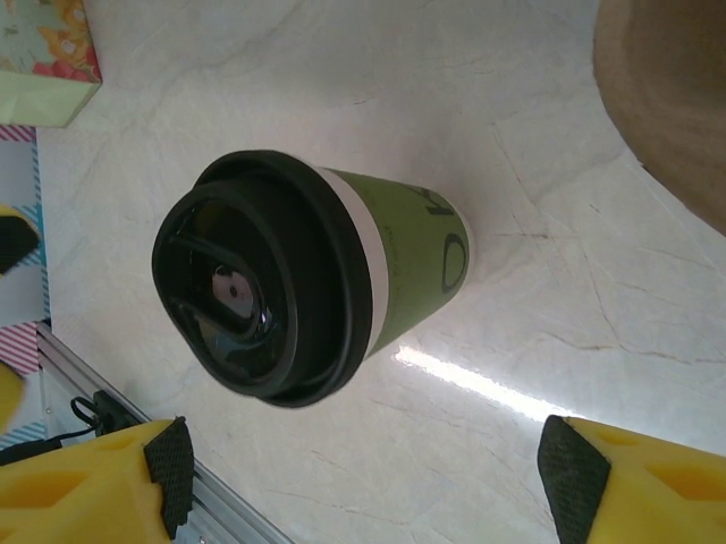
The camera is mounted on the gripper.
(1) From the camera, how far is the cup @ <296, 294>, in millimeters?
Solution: 123 millimeters.
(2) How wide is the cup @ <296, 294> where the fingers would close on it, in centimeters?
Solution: 10.1 centimeters.
